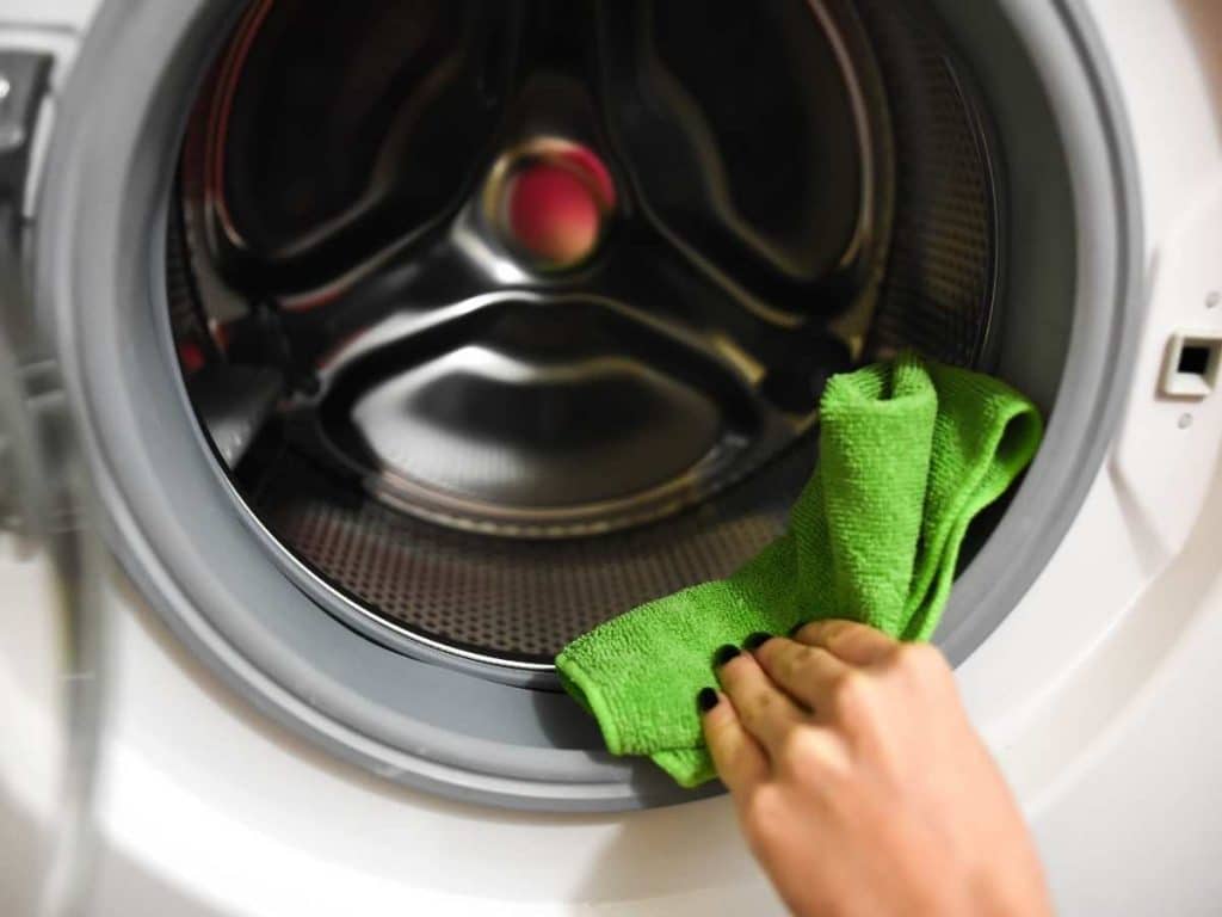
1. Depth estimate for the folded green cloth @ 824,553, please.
52.2 centimeters
